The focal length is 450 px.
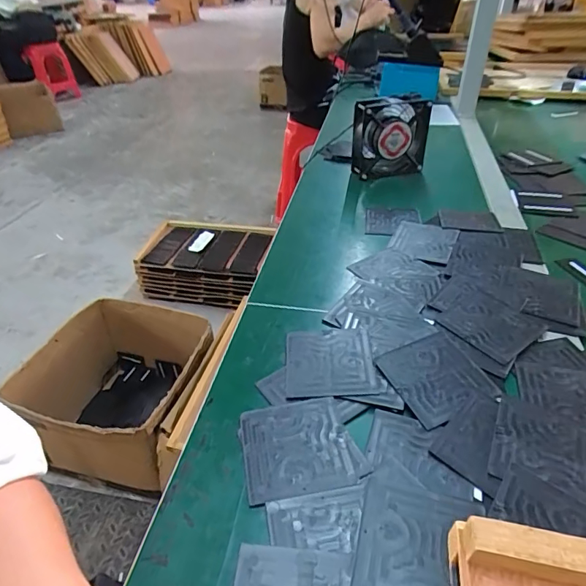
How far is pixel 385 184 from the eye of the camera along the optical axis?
2.554 feet

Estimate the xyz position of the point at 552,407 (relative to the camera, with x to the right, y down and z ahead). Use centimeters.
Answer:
(21.6, 9.5, 37.3)

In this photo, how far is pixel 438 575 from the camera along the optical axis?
27.3cm

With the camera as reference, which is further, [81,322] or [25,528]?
[81,322]

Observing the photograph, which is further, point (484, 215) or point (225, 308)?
point (225, 308)

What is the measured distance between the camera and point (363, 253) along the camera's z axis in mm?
571

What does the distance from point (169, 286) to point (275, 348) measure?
1236mm

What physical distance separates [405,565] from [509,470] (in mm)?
108

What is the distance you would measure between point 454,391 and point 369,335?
0.093 m

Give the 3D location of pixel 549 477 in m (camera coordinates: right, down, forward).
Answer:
(0.185, 0.133, 0.322)

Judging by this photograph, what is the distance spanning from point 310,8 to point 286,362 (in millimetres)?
1433

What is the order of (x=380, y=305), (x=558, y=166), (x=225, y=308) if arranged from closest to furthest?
(x=380, y=305) < (x=558, y=166) < (x=225, y=308)

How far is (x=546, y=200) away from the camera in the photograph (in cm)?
70.1

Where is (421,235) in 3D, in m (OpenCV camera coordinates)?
(0.170, -0.076, 0.594)

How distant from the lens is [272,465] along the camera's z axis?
0.337 metres

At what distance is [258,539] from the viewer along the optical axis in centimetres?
29.7

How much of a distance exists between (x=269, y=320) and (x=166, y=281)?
1190 mm

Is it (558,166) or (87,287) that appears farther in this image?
(87,287)

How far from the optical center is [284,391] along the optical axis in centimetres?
39.6

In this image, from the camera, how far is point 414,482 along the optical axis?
1.045 feet

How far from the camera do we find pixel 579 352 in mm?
431

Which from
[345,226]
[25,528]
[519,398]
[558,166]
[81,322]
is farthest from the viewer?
[81,322]

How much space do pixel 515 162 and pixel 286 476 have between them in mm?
755
